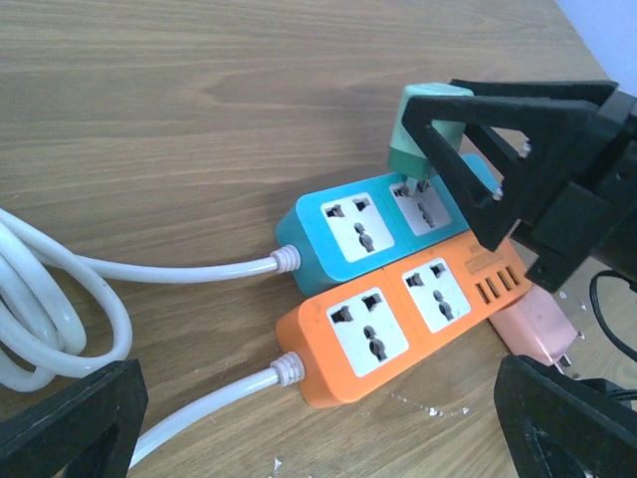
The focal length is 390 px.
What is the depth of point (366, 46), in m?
0.324
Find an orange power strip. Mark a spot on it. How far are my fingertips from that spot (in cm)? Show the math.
Where the fingertips would meet: at (320, 383), depth ≈ 9.5 cm
Orange power strip: at (363, 331), depth ≈ 18.3 cm
Forward = object depth - fingertip depth = 18.3 - 9.5 = 8.8 cm
Right of the fingertips ≈ 2.1 cm
Down from the fingertips ≈ 0.7 cm
Straight-line distance = √(forward² + right² + down²) = √(8.8² + 2.1² + 0.7²) = 9.1 cm
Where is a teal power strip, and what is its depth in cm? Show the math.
Pixel: (348, 229)
Opposite edges: (352, 183), (386, 264)
Size in the image = √((386 - 352)² + (264 - 183)²) = 88 px
Actual size ≈ 4.7 cm
Depth = focal length × actual size / size in the image = 390 × 4.7 / 88 = 20.8 cm
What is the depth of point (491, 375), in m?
0.241
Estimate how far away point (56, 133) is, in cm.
19.0
